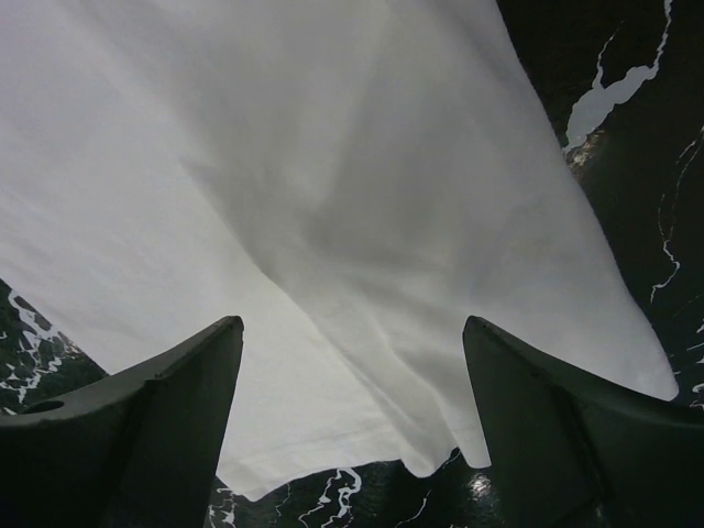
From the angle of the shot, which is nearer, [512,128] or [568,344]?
[512,128]

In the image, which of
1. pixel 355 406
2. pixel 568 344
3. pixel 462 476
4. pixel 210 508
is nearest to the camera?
pixel 568 344

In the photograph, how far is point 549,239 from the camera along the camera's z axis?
14.8 centimetres

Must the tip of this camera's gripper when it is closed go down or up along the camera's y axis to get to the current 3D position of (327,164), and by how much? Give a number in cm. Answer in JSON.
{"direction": "up", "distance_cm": 5.3}

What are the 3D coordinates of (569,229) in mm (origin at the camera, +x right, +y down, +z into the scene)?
(73, -14, 148)

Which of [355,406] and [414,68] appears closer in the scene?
[414,68]

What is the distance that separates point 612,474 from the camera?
6.4 centimetres

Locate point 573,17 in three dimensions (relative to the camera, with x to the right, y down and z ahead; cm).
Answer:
(5.9, -6.8, 11.5)

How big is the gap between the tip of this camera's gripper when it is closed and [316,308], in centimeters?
2.9

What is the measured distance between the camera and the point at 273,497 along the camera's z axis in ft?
0.896

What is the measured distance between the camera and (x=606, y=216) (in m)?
0.144

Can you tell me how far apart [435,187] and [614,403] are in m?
0.085

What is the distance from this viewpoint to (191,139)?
141 millimetres

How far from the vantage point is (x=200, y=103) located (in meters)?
0.134

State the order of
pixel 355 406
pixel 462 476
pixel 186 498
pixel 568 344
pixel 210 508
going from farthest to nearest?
1. pixel 210 508
2. pixel 462 476
3. pixel 355 406
4. pixel 568 344
5. pixel 186 498

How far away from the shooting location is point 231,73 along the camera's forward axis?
12.6 centimetres

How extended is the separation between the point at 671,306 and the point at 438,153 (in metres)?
0.107

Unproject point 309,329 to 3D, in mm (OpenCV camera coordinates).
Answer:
(-20, 26, 184)

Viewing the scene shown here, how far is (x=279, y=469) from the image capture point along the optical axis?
0.805 ft

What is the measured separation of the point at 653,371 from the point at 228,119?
17.7cm

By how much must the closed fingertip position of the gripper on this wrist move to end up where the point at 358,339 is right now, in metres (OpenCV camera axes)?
(0.002, 0.010, 0.032)

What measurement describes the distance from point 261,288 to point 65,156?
0.273 feet

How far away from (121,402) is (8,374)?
227 millimetres

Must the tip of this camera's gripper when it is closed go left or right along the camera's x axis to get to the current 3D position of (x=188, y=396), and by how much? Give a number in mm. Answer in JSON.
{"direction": "left", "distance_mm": 38}

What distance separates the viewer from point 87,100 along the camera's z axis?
138 mm

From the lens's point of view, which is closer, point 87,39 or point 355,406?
point 87,39

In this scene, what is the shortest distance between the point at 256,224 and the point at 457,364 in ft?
0.326
